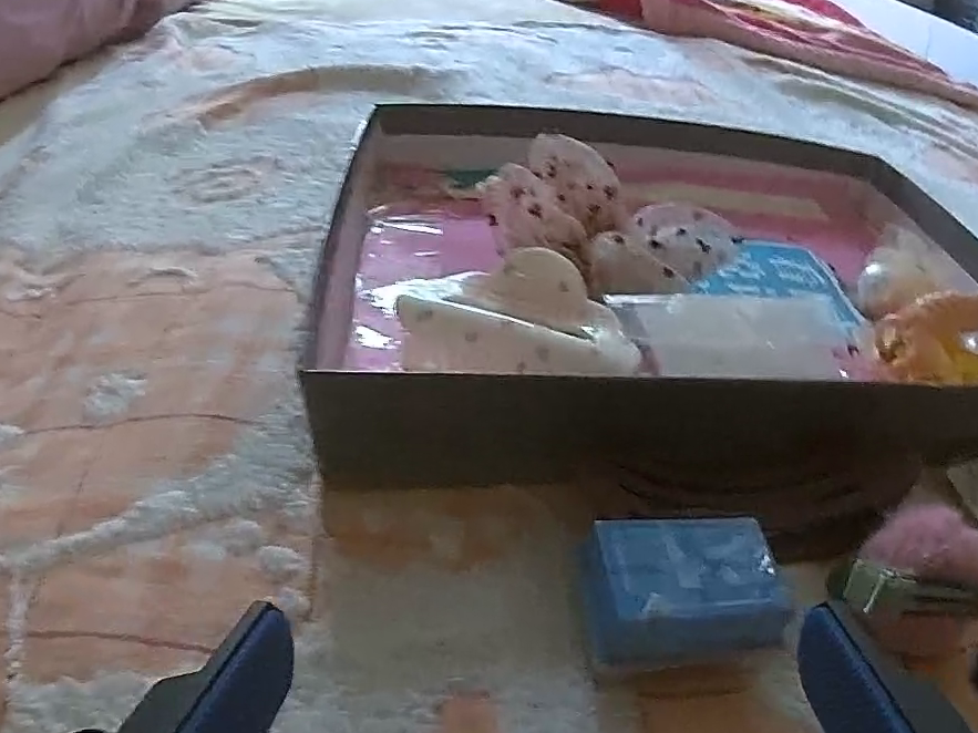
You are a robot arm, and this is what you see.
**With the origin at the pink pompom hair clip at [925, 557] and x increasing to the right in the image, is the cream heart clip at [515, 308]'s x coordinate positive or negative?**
negative

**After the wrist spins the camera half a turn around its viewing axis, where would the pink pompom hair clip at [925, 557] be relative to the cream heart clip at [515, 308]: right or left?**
left

